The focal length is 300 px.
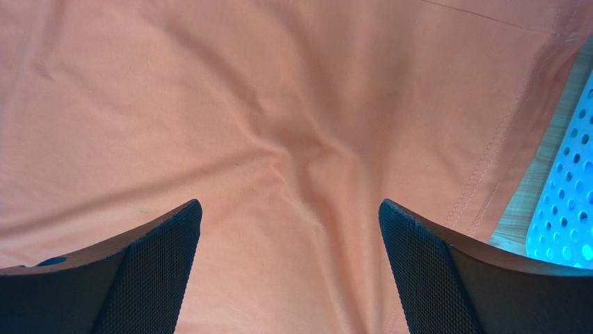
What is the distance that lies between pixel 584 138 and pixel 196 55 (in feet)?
0.787

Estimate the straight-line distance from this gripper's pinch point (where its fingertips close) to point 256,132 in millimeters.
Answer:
87

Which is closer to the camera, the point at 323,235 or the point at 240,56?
the point at 240,56

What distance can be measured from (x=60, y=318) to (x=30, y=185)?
287 millimetres

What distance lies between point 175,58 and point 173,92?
0.079 feet

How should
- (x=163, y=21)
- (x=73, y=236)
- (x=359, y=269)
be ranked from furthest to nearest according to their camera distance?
(x=73, y=236) > (x=359, y=269) > (x=163, y=21)

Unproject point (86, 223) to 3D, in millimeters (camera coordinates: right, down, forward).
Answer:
(-194, 54, 279)

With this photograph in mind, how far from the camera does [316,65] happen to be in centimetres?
19.8

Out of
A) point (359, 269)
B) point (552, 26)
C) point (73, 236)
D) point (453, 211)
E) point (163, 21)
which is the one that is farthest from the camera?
point (73, 236)

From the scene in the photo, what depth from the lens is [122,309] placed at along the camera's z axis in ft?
0.261

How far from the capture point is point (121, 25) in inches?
8.13

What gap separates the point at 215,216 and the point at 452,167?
7.41 inches

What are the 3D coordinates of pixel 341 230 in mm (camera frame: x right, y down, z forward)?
(39, 53, 241)

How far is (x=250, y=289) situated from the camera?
0.916 feet

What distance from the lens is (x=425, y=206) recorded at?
0.223 meters

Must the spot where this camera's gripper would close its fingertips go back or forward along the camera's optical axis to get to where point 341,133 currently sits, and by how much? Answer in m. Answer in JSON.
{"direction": "forward", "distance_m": 0.063}

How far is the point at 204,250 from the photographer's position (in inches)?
10.63

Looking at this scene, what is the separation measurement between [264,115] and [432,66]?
11.5 cm

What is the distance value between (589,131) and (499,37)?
0.233ft

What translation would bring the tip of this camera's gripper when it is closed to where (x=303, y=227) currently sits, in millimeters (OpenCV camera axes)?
(9, 34, 97)

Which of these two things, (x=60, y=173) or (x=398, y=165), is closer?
(x=398, y=165)

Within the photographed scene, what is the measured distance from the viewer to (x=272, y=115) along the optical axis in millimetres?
215

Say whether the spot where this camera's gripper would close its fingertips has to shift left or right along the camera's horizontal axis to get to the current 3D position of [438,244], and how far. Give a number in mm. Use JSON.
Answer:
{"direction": "right", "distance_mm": 44}

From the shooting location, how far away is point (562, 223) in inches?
6.75

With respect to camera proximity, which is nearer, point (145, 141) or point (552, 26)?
point (552, 26)

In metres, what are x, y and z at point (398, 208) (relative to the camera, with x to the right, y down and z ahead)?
(0.044, 0.018, 0.124)

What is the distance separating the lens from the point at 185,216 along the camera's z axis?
0.124 m
